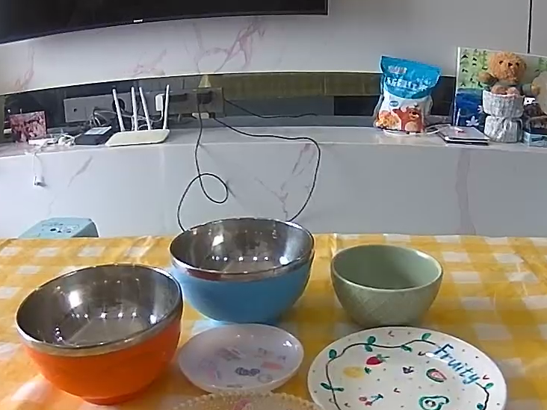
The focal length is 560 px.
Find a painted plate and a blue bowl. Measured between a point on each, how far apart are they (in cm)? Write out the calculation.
Painted plate: pixel (403, 384), depth ~ 38.9 cm
Blue bowl: pixel (237, 280), depth ~ 41.2 cm
Difference across the image ~ 14.0 cm
Depth difference = 41.2 - 38.9 = 2.3 cm
Total distance = sqrt(difference across the image**2 + depth difference**2) = sqrt(14.0**2 + 2.3**2) = 14.2 cm
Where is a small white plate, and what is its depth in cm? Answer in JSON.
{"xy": [237, 355], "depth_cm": 42.7}
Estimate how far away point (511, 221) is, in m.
1.616
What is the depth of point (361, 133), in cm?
163.5
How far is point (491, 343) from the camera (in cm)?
44.4
